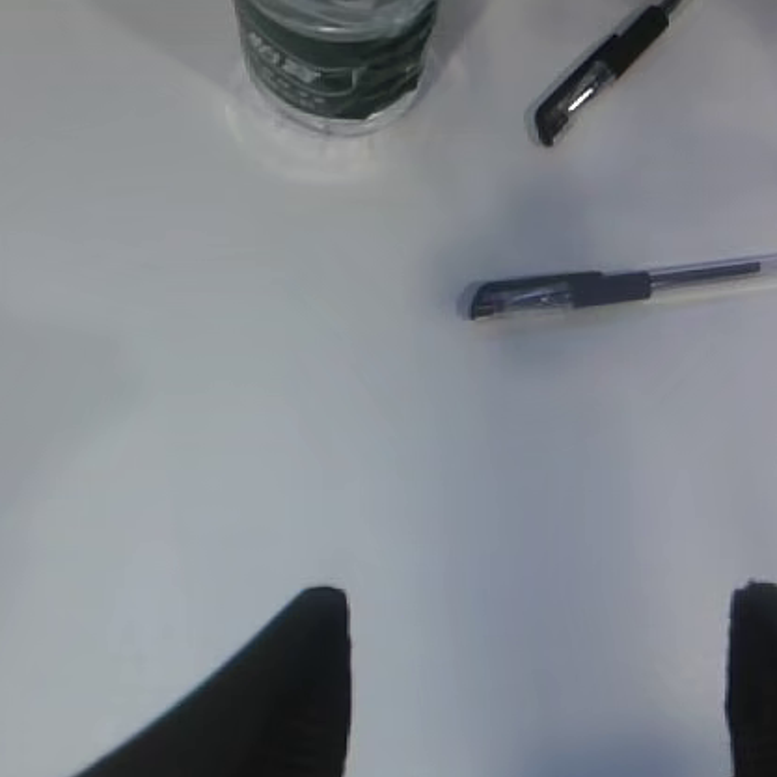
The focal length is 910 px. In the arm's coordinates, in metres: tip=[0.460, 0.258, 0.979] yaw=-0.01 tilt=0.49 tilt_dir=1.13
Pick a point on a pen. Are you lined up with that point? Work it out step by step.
Pen: at (574, 289)
Where the gripper would land: (406, 539)
Offset right in the picture ≈ 0.059 m
Offset up in the picture ≈ 0.091 m
Picture right, in the arm's axes = (cos(yaw), sin(yaw)) = (cos(-0.01), sin(-0.01)) = (1.000, -0.010)
Picture up, in the arm's axes = (-sin(yaw), cos(yaw)) = (0.010, 1.000)
Move = offset right × picture right + offset up × picture up = 0.059 × (1.000, -0.010) + 0.091 × (0.010, 1.000) = (0.060, 0.090) m
Target = tip + move = (0.460, 0.258) + (0.060, 0.090) = (0.520, 0.348) m
Length of the move = √(0.060² + 0.090²) = 0.108 m
Lined up (within 0.02 m)? 0.108 ≥ 0.02, so no
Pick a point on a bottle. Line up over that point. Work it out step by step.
Bottle: at (334, 58)
Where the gripper would land: (406, 539)
Offset right in the picture ≈ -0.028 m
Offset up in the picture ≈ 0.137 m
Picture right, in the arm's axes = (cos(yaw), sin(yaw)) = (cos(-0.01), sin(-0.01)) = (1.000, -0.010)
Picture up, in the arm's axes = (-sin(yaw), cos(yaw)) = (0.010, 1.000)
Move = offset right × picture right + offset up × picture up = -0.028 × (1.000, -0.010) + 0.137 × (0.010, 1.000) = (-0.027, 0.137) m
Target = tip + move = (0.460, 0.258) + (-0.027, 0.137) = (0.433, 0.395) m
Length of the move = √((-0.027)² + 0.137²) = 0.140 m
Lined up to begin with (within 0.02 m)? 0.140 ≥ 0.02, so no
